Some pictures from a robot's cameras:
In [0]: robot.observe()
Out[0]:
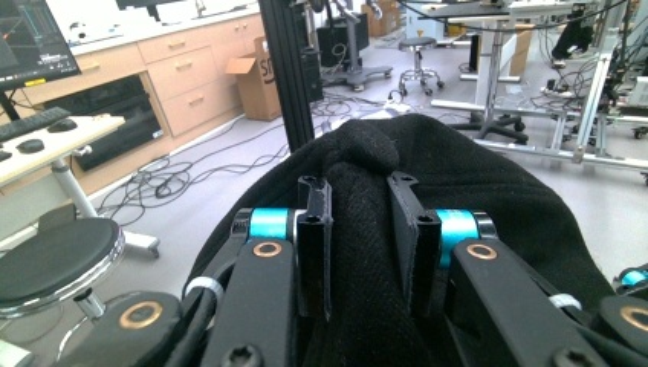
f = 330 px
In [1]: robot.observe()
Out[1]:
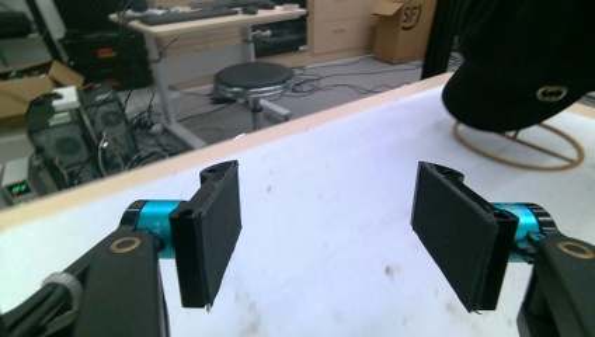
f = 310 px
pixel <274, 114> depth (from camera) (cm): 188
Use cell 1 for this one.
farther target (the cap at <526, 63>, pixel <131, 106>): pixel <131, 106>
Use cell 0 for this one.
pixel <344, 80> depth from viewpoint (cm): 327
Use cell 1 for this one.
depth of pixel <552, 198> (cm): 33
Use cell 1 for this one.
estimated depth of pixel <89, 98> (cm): 137
